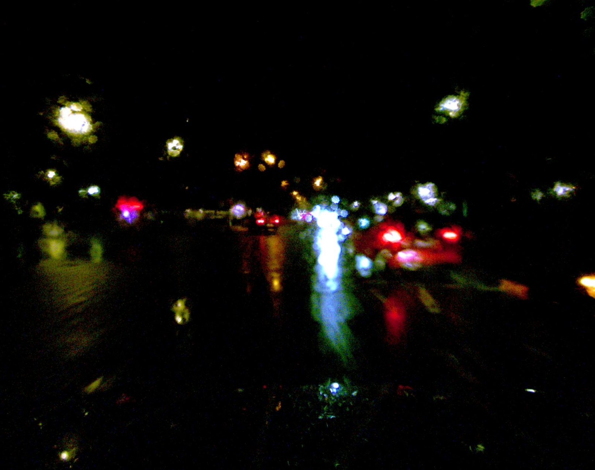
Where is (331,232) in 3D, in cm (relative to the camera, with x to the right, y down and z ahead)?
(223, -19, 2214)

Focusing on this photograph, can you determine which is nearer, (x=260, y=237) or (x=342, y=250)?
(x=342, y=250)

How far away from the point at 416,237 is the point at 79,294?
7075 mm

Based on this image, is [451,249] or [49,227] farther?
[49,227]

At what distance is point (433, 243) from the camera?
718 centimetres

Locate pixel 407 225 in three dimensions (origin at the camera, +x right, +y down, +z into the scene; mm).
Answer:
(2324, -219, 7291)

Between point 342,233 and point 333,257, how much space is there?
9.83 meters

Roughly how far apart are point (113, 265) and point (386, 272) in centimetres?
860

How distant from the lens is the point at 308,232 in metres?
22.2

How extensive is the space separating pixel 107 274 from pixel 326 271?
20.0 ft

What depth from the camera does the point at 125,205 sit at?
6092cm

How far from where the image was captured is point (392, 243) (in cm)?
725

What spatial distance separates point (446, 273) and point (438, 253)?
0.43 meters

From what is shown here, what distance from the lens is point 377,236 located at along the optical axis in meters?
8.17

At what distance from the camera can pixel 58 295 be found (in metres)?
6.71

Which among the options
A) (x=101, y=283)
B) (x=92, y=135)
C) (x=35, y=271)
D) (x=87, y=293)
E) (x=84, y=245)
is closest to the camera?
(x=87, y=293)

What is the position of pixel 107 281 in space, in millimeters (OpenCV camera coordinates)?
(-4704, 1147, 8140)

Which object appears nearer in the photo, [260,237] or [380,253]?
[380,253]

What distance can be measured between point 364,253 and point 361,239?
0.39 meters

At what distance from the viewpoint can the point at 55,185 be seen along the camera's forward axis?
6166 centimetres

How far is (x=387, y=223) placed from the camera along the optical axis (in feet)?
24.5

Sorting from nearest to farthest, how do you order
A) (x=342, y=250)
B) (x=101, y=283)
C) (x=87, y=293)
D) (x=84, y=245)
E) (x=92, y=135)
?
(x=87, y=293), (x=101, y=283), (x=342, y=250), (x=84, y=245), (x=92, y=135)

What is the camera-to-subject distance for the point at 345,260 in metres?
10.6
